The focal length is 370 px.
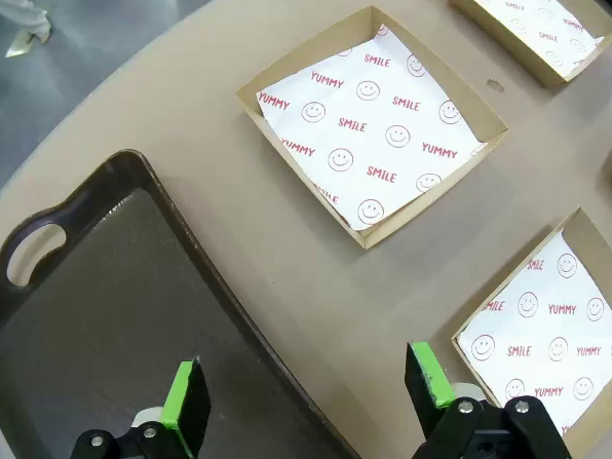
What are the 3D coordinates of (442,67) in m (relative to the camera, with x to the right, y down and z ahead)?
(0.100, -0.120, 0.245)

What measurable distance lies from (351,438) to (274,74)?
27.0cm

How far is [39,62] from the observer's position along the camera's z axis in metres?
1.392

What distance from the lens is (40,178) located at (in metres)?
0.298

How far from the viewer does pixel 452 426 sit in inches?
3.11

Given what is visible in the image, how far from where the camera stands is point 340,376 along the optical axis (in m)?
0.239

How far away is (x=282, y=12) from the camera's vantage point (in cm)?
30.0

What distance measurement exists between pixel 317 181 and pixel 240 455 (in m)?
0.206

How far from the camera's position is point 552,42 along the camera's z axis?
0.879 ft

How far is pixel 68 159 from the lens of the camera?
29.7 cm

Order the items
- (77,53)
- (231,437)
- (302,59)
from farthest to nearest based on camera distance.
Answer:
(77,53) → (302,59) → (231,437)

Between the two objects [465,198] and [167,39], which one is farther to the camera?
[167,39]

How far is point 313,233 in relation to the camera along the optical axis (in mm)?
259

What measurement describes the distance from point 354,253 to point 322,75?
5.57 inches

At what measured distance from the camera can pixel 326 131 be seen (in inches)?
10.60

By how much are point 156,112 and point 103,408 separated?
25.3cm

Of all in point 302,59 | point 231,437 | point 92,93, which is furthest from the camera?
point 92,93

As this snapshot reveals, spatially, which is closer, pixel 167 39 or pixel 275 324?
pixel 275 324

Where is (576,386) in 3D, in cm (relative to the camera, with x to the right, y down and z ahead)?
(20.0, 11.4, 20.6)

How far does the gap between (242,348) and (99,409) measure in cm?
14.2

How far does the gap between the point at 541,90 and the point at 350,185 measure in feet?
0.635

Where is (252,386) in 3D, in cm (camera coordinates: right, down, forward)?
(-3.8, 10.9, 24.1)

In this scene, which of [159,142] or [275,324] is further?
[159,142]
